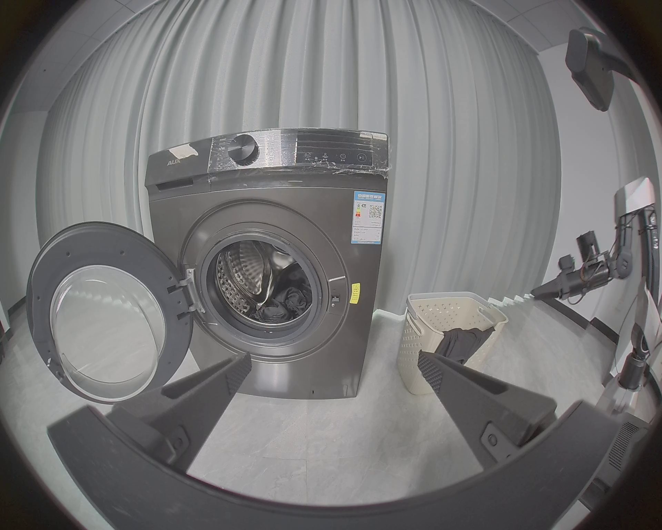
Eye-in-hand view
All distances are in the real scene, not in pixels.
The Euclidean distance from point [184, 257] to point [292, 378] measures 0.493 m.
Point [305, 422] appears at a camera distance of 0.502 m.
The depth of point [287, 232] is 0.383 m.
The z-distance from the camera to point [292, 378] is 0.528 m.
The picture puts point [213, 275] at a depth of 0.444 m.
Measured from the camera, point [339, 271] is 0.413 m away.
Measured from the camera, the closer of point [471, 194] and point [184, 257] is point [184, 257].
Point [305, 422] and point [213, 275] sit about 0.581 m from each other.
